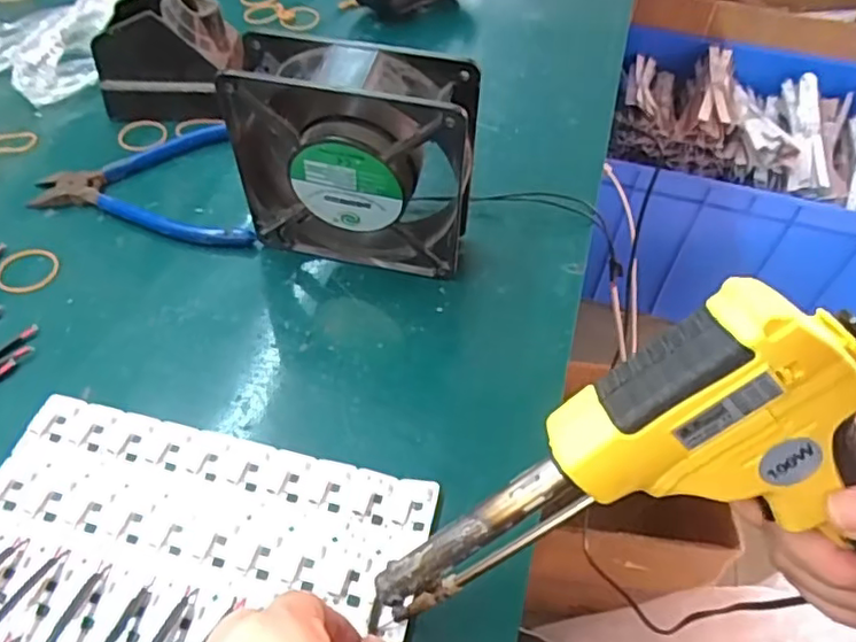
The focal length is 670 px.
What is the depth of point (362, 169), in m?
0.331
